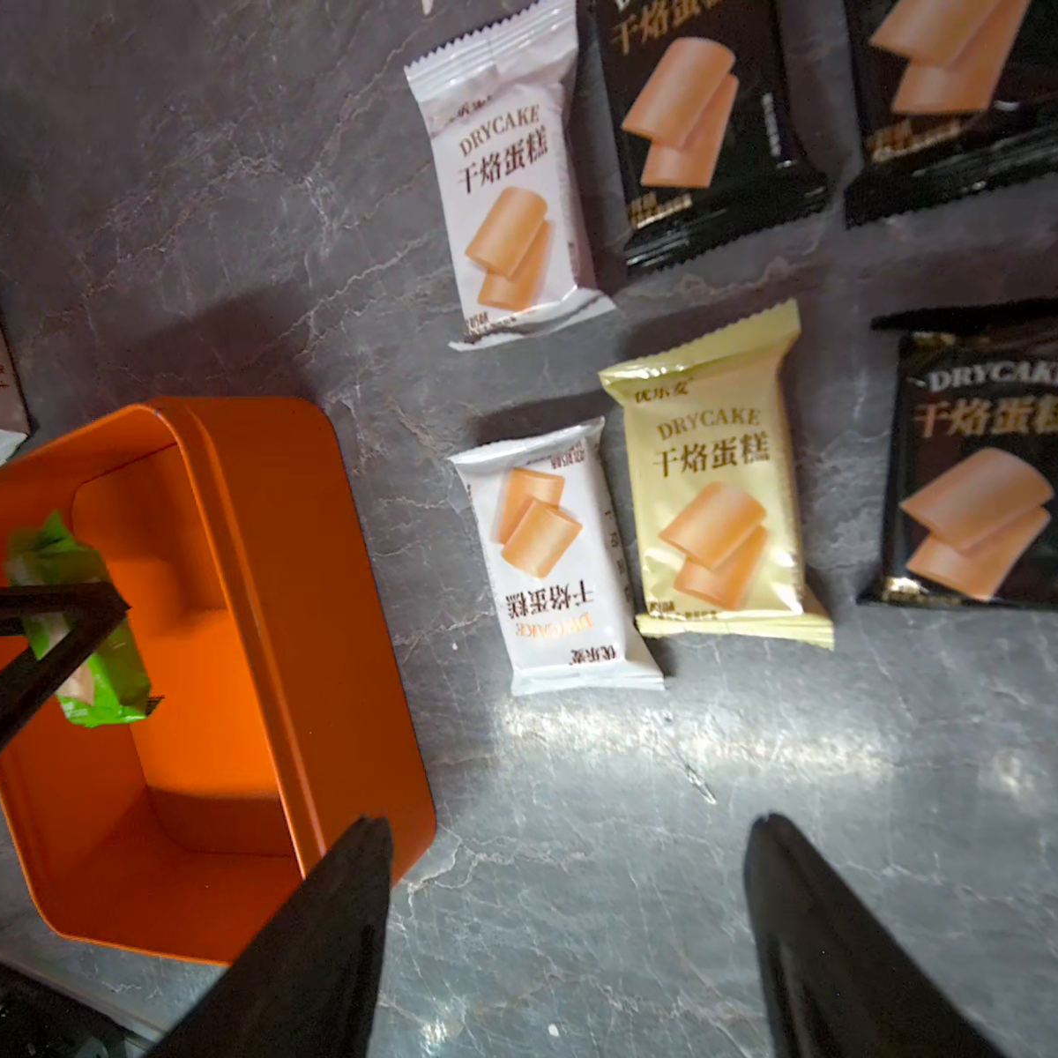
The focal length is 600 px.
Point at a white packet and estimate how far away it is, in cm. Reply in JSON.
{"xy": [574, 641], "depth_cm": 19.0}
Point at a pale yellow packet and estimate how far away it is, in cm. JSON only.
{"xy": [697, 398], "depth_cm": 16.2}
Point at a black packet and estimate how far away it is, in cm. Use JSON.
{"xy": [1009, 372], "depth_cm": 13.1}
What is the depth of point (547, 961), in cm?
23.4
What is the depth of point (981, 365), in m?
0.132
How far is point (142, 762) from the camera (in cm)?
31.6
